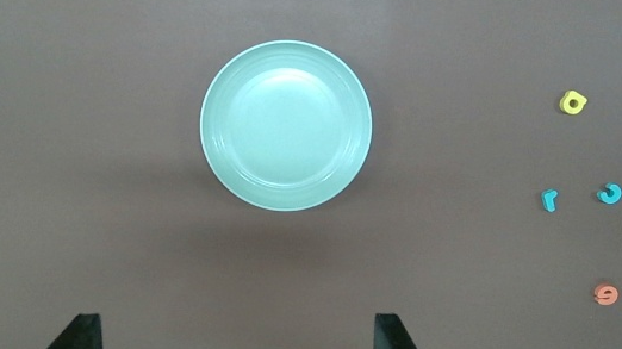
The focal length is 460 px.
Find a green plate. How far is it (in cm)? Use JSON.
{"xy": [286, 125], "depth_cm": 54.9}
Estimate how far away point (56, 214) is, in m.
0.573
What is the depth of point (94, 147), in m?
0.560
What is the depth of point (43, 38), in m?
0.540
